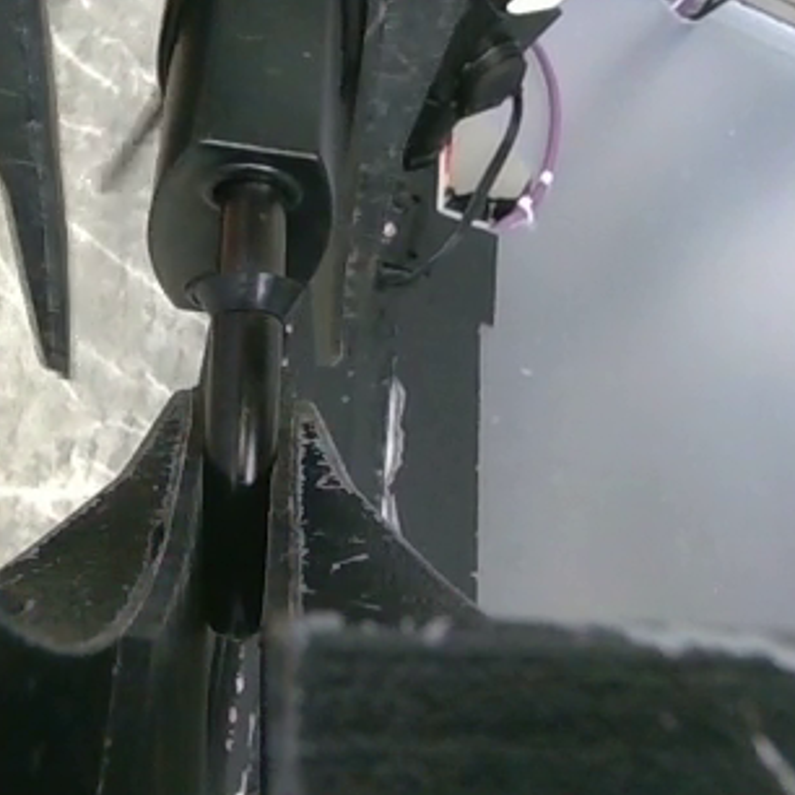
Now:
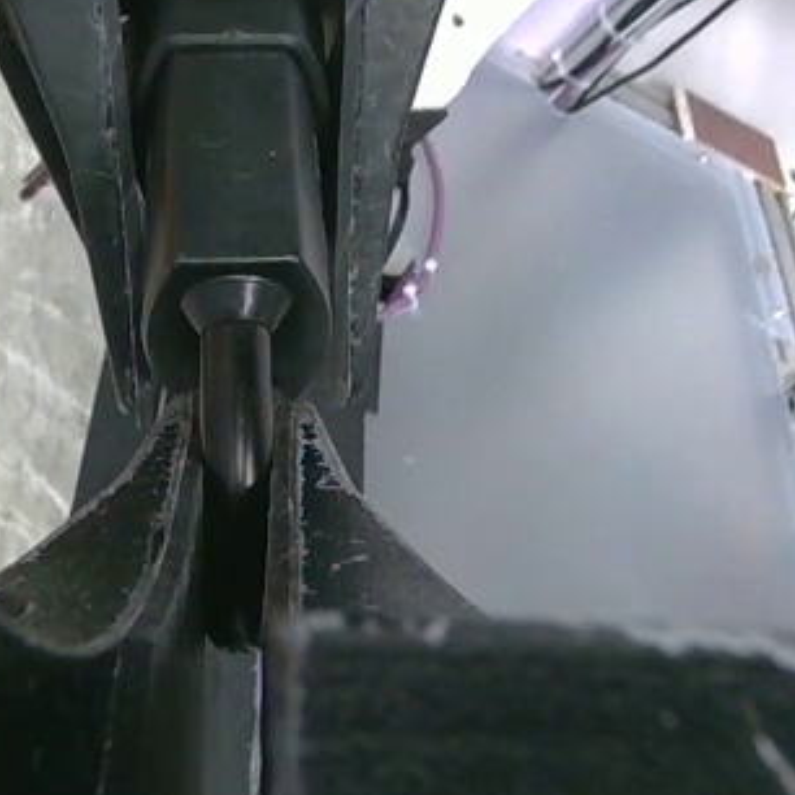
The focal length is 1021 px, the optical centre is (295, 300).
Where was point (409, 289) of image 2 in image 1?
[524, 202]
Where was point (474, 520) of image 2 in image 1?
[593, 432]
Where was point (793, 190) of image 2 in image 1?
out of view
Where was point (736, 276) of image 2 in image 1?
out of view
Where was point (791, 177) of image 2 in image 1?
out of view
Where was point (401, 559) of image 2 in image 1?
on the gripper
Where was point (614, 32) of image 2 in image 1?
out of view
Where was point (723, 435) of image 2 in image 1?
out of view
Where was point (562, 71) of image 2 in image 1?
out of view
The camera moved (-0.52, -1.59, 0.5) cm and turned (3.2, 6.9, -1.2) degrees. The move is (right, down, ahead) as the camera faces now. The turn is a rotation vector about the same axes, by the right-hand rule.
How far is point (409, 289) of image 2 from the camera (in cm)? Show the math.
Match in image 1: (524, 202)
Lens distortion: small
Without the rotation = (524, 202) rotated by (-3.2, -6.9, 1.2) degrees = (398, 264)
Shift in y = 264 - 289 = -25 px
Pixels from centre = 264 - 300 = -36 px
Depth = (focal length · move down - pixels from centre · move ahead) / shift = (1021 · (-1.59) - (-36) · 0.5) / (-25) = (-1623.39 - (-18)) / (-25) = -1605.39 / (-25) = 64.2 cm
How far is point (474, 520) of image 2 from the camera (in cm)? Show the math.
Match in image 1: (593, 432)
Lens distortion: small
Without the rotation = (593, 432) rotated by (-3.2, -6.9, 1.2) degrees = (462, 491)
Shift in y = 491 - 520 = -29 px
Pixels from centre = 491 - 300 = 191 px
Depth = (focal length · move down - pixels from centre · move ahead) / shift = (1021 · (-1.59) - 191 · 0.5) / (-29) = (-1623.39 - 95.5) / (-29) = -1718.89 / (-29) = 59.3 cm
